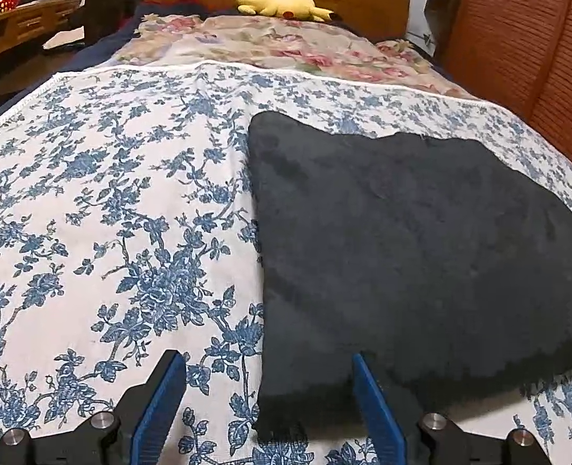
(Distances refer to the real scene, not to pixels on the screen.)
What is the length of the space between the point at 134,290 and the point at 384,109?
54.4 centimetres

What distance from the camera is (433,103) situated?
676mm

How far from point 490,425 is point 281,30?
1411mm

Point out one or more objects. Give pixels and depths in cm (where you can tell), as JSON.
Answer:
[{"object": "slatted wooden wardrobe", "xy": [565, 55]}, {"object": "black garment", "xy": [423, 249]}, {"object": "blue-flowered bedspread", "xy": [65, 239], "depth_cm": 20.7}, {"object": "yellow plush toy", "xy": [280, 1], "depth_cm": 125.3}, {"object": "rose-patterned blanket", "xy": [275, 43], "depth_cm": 99.6}]

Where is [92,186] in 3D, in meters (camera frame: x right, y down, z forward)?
(-0.177, -0.048, 0.262)

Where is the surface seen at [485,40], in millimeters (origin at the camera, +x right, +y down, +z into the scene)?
(890, -889, 1063)

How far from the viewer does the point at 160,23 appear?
1.076 meters

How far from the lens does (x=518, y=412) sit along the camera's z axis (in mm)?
152

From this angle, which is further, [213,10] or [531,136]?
[213,10]

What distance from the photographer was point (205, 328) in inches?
6.85

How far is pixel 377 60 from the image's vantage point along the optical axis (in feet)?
3.449

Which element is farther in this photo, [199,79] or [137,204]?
[199,79]

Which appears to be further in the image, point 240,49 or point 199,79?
point 240,49

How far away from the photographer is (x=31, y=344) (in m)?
0.135

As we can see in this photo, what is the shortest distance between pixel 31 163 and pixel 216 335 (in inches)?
12.19

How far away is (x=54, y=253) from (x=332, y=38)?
1.365 metres

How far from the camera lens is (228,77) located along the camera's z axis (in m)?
0.548

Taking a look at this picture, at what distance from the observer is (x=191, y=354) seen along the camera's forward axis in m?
0.158
